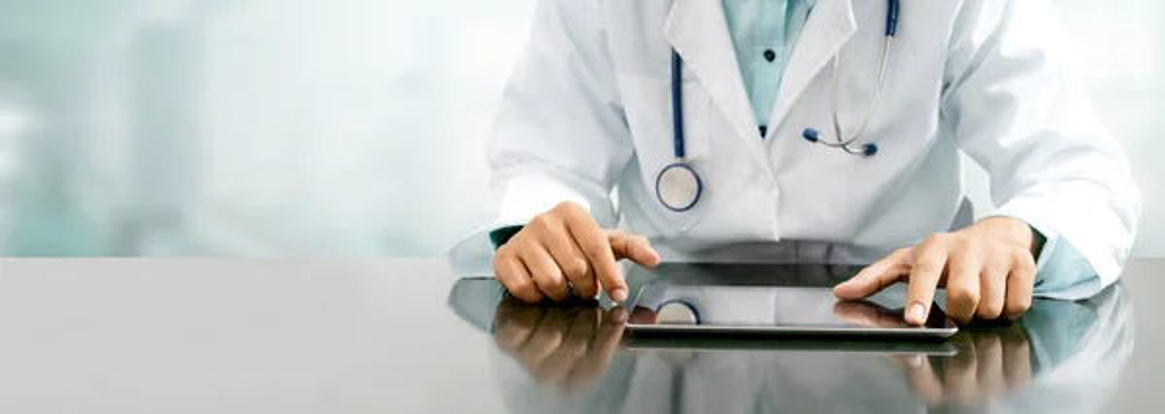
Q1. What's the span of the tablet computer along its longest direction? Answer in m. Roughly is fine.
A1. 0.2 metres

